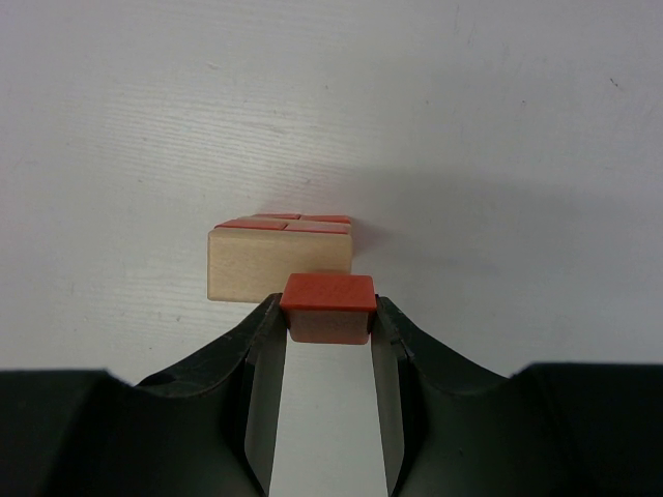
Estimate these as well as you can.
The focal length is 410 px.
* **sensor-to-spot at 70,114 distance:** 24.4 centimetres.
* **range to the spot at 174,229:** 25.3 centimetres.
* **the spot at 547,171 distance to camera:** 24.1 centimetres.
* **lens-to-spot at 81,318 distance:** 26.4 centimetres.
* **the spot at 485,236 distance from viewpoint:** 24.8 centimetres.
